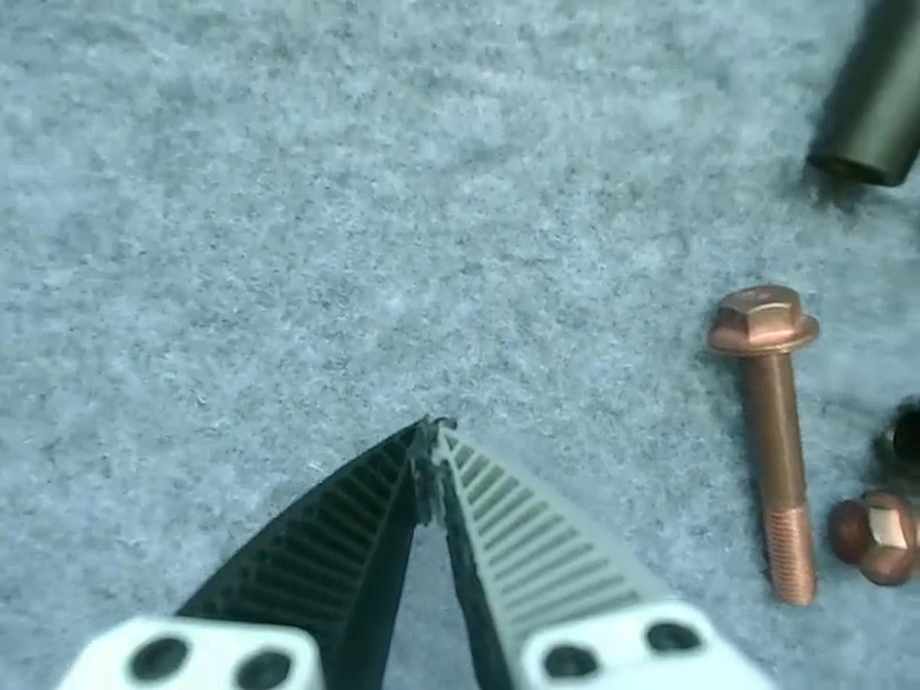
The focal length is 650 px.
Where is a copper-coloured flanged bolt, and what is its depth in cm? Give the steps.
Pixel: (873, 531)
Edges: (874, 492), (874, 582)
Apparent size = 582 - 492 = 90 px
Physical size: about 1.9 cm
Depth = focal length * physical size / apparent size = 650 * 1.9 / 90 = 13.7 cm
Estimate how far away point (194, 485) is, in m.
0.157
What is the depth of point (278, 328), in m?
0.147
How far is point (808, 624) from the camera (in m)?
0.156
